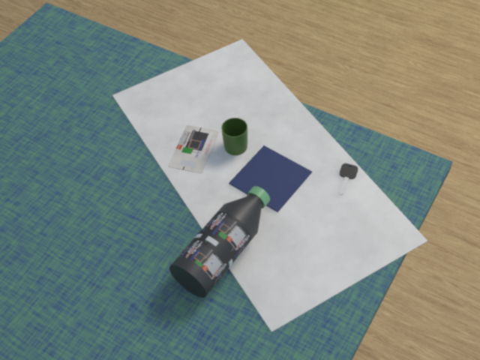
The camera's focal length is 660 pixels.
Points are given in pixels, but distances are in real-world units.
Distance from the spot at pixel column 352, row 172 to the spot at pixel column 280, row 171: 0.106 meters
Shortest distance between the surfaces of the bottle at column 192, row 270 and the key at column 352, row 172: 0.106 meters
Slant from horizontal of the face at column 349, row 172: 0°
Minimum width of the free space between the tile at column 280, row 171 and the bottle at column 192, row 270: 0.013 meters
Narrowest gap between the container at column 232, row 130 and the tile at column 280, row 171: 0.017 meters
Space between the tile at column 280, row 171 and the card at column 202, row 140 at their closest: 0.045 meters
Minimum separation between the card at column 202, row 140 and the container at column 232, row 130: 0.016 meters
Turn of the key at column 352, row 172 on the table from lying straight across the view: 70°
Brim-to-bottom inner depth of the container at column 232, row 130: 0.041 meters
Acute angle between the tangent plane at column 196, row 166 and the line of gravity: 90°
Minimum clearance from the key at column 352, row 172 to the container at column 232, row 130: 0.143 meters
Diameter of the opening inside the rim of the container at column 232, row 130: 0.036 meters
